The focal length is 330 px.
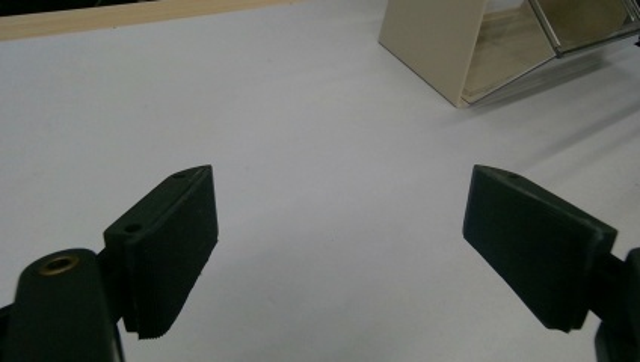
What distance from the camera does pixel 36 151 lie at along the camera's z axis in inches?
8.41

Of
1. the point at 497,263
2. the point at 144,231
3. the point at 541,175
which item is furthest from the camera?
the point at 541,175

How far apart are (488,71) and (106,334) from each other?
1.260 ft

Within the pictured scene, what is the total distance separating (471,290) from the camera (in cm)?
19.1

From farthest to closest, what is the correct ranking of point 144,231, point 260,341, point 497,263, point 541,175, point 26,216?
point 541,175 → point 26,216 → point 260,341 → point 497,263 → point 144,231

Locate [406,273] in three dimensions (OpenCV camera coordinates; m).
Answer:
(0.052, 0.055, 0.192)

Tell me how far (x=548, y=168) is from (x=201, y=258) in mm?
289

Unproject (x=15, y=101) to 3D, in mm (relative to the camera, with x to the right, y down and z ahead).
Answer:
(-224, -58, 241)

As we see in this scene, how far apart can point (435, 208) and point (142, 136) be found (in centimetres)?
21.4

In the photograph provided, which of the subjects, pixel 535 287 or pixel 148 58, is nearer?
pixel 535 287

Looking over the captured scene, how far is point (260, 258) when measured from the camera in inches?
7.36

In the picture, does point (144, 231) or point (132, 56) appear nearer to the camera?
point (144, 231)

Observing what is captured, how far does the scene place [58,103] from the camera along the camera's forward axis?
0.246 metres

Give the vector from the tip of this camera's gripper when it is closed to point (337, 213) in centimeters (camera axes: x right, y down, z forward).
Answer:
(0.2, 1.5, 10.1)

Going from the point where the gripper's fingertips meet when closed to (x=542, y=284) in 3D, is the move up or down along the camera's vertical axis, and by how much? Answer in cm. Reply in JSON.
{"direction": "down", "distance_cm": 1.8}

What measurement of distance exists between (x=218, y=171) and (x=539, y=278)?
19.2 centimetres

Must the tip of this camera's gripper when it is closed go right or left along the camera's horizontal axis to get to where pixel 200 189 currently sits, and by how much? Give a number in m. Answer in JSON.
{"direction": "left", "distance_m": 0.043}

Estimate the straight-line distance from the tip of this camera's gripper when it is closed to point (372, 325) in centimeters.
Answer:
9.3

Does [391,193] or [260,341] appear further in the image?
[391,193]

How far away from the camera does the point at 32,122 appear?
22.9 cm

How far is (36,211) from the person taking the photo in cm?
18.6

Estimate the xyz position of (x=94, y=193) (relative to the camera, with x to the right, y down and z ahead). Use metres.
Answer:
(-0.138, 0.008, 0.199)

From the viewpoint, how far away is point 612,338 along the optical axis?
0.062 metres

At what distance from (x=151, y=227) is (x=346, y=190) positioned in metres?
0.167

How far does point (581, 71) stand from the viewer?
387 mm

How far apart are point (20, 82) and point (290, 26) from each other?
25.3cm

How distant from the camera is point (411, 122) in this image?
283 mm
